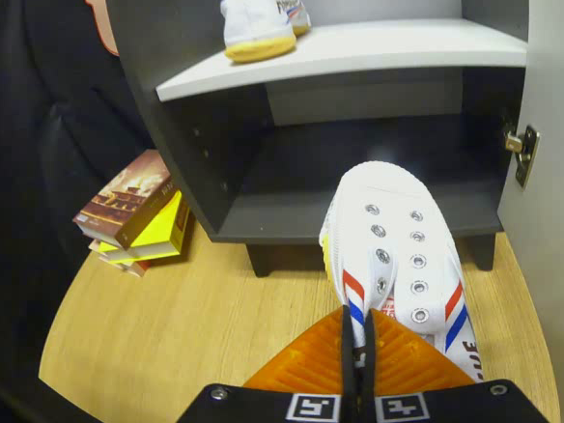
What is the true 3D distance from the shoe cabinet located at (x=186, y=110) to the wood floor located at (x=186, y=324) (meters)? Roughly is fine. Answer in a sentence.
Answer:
The straight-line distance between the shoe cabinet located at (x=186, y=110) and the wood floor located at (x=186, y=324) is 0.33 meters.
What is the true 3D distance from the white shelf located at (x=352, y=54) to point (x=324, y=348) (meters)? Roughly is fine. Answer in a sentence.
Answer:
The straight-line distance between the white shelf located at (x=352, y=54) and point (x=324, y=348) is 0.21 meters.
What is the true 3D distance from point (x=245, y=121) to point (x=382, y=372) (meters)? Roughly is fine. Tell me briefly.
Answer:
The straight-line distance between point (x=245, y=121) and point (x=382, y=372) is 0.42 meters.
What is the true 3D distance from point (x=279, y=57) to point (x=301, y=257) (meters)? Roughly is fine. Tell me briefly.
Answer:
The straight-line distance between point (x=279, y=57) and point (x=301, y=257) is 0.32 meters.
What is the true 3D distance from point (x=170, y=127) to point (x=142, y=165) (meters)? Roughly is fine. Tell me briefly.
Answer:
The straight-line distance between point (x=170, y=127) and point (x=142, y=165) is 0.35 meters.
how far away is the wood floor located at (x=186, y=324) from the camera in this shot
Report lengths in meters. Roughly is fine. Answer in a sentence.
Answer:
From where the picture was taken, the wood floor located at (x=186, y=324) is about 0.43 meters away.
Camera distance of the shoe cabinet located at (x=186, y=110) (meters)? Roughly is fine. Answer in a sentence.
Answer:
From where the picture was taken, the shoe cabinet located at (x=186, y=110) is about 0.31 meters away.
